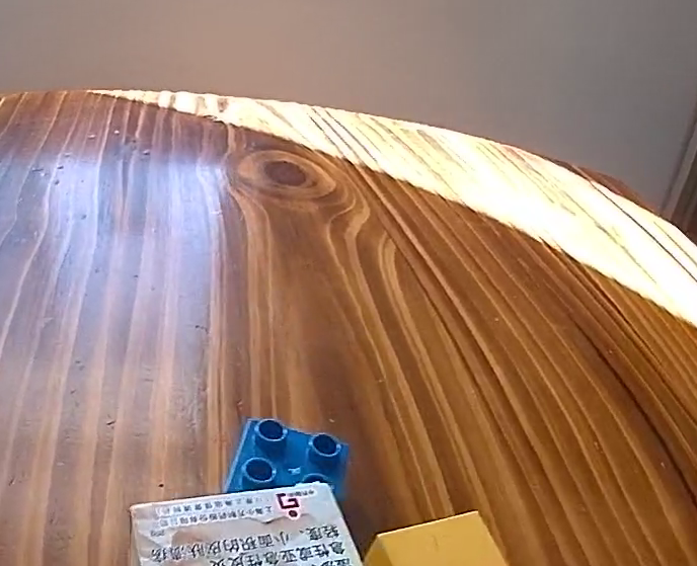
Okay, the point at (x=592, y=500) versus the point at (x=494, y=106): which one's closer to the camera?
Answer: point at (x=592, y=500)
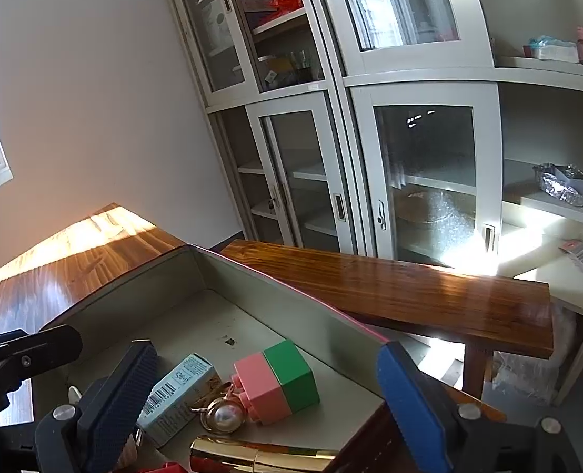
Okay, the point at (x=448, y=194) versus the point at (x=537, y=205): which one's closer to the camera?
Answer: point at (x=537, y=205)
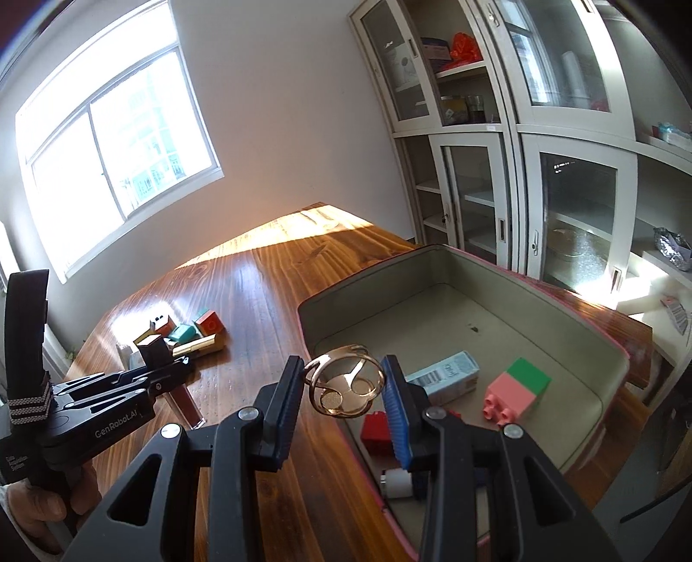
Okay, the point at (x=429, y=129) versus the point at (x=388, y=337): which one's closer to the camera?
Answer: point at (x=388, y=337)
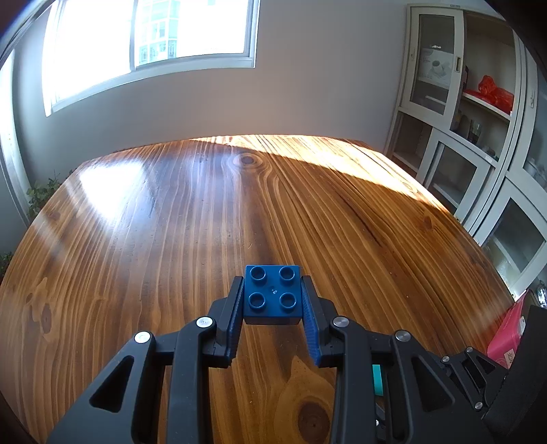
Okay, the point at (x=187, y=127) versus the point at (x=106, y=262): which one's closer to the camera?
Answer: point at (x=106, y=262)
